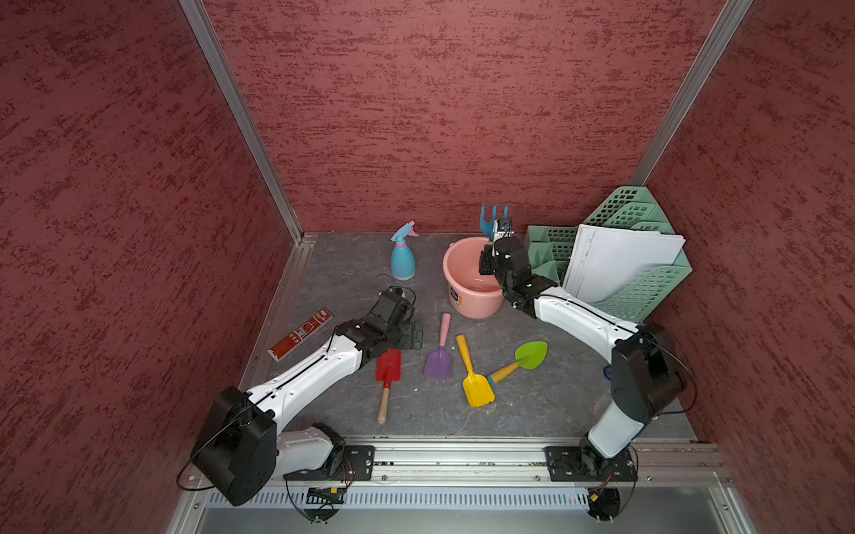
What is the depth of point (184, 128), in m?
0.710
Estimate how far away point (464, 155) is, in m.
1.002
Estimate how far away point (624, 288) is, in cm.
88.5
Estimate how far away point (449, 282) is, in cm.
87.7
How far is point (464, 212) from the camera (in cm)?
118.7
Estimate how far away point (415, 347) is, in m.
0.772
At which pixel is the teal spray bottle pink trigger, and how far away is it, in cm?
(403, 261), 106.8 cm
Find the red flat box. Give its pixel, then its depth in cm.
(279, 351), 91.9 cm
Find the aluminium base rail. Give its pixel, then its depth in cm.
(374, 485), 73.3 cm
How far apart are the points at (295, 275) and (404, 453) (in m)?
0.707
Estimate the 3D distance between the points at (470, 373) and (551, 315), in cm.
36.9
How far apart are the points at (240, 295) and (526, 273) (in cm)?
79.3
